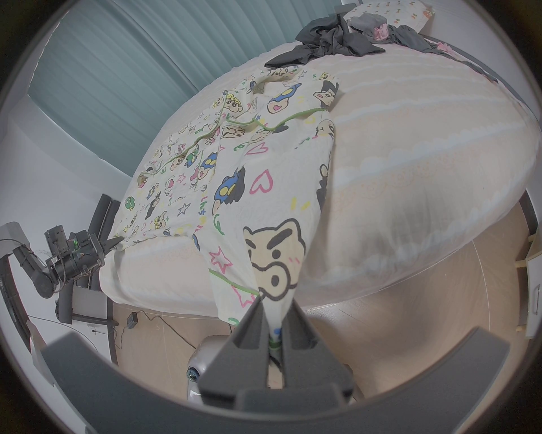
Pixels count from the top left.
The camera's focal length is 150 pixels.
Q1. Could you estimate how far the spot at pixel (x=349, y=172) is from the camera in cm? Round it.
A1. around 11 centimeters

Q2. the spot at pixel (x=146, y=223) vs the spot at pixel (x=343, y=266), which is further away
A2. the spot at pixel (x=146, y=223)

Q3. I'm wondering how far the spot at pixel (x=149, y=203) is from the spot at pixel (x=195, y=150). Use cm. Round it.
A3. around 17 centimeters

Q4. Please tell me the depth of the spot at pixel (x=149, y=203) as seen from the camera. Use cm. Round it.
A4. around 28 centimeters

